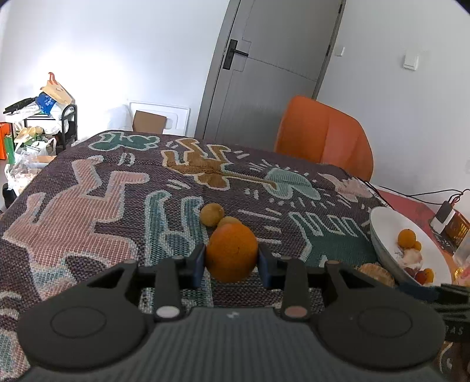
<question>What's the large orange at (232, 246)'s width?</question>
<answer>0.030m</answer>
<question>In this picture, how far from the camera is the patterned cloth at (118, 197)?</question>
<answer>0.240m</answer>
<question>Guess how far the white plate at (387, 222) is from the lens.</question>
<answer>0.325m</answer>
